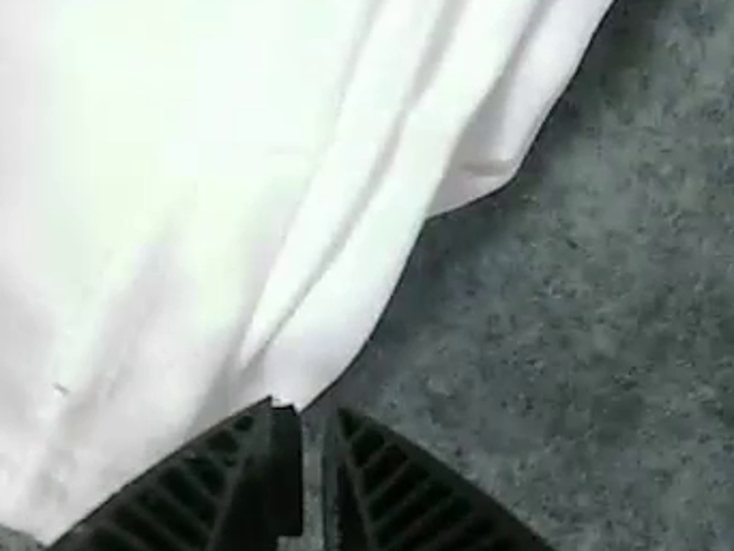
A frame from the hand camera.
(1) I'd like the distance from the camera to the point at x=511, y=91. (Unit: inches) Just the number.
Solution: 5.8
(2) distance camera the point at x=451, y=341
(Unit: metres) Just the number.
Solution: 0.160
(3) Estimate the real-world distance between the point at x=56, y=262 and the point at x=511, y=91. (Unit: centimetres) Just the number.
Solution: 7.6
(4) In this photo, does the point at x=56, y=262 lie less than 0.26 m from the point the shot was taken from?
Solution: yes
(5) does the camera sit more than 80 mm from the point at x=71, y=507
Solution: yes
